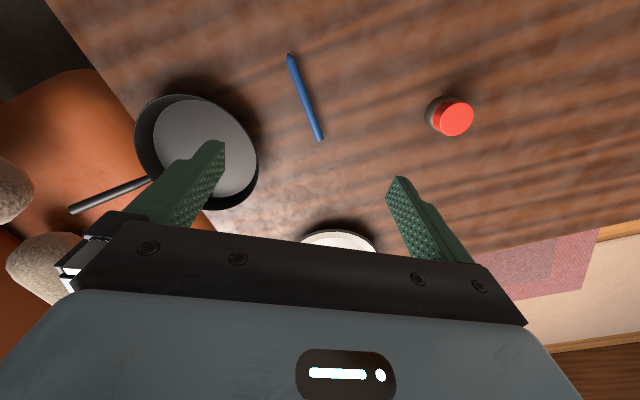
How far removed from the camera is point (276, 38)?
1.193 ft

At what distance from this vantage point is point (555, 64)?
0.372 m

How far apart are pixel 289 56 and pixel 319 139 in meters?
0.141

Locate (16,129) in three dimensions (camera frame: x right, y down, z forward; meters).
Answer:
(-0.989, -0.230, 0.744)

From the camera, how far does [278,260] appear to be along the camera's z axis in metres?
0.060

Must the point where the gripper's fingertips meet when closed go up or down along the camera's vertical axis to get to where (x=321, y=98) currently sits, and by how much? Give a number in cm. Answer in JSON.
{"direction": "up", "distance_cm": 16.3}

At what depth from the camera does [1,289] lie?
853 millimetres

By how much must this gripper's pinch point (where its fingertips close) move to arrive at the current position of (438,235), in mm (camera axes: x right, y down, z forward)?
(62, 35, -43)

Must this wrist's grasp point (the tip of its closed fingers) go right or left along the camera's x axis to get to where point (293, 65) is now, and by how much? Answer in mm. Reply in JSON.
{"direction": "left", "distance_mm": 38}

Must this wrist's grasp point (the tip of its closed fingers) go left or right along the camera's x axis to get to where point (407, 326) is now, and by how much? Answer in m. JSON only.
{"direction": "right", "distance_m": 0.025}

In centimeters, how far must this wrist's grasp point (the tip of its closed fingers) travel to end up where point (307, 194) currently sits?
35.7

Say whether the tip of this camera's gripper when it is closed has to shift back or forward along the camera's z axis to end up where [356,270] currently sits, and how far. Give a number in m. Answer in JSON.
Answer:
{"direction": "back", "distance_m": 0.088}

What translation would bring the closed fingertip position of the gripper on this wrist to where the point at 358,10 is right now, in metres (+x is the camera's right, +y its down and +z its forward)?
(0.063, -0.267, 0.192)

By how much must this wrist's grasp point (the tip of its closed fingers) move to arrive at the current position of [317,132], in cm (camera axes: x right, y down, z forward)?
(0.1, -10.7, 27.1)

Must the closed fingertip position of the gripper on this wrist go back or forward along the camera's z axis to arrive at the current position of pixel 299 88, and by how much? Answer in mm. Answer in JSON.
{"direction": "forward", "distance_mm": 234}

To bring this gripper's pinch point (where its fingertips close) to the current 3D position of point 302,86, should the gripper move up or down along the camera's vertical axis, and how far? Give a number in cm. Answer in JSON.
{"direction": "up", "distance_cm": 17.3}

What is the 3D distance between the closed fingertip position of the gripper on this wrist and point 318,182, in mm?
341

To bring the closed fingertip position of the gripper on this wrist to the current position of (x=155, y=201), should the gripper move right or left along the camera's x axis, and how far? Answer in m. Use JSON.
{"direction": "left", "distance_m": 0.055}

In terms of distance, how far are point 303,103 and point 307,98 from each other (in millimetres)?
11
